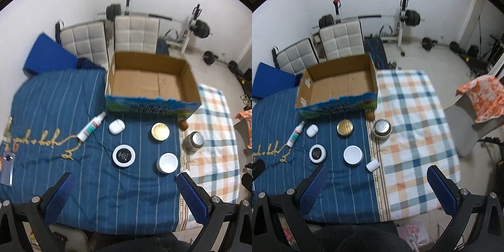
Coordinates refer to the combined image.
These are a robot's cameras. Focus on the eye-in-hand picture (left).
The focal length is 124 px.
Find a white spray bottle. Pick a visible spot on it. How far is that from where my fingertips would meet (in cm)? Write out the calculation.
Where the fingertips would meet: at (125, 169), depth ~ 13.1 cm
White spray bottle: at (92, 126), depth ~ 41.6 cm
Ahead = object depth - fingertip depth = 41.6 - 13.1 = 28.5 cm
Right of the fingertips ~ -11.7 cm
Down from the fingertips ~ -7.0 cm
Straight-line distance = sqrt(ahead**2 + right**2 + down**2) = sqrt(28.5**2 + (-11.7)**2 + (-7.0)**2) = 31.6 cm
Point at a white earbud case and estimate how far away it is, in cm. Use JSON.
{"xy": [117, 126], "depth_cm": 42.5}
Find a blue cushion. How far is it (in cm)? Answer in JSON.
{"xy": [48, 54], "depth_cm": 55.1}
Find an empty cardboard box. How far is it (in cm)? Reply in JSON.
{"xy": [151, 84], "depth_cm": 50.3}
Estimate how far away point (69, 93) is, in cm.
47.4
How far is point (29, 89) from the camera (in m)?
0.439
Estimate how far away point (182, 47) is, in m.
1.546
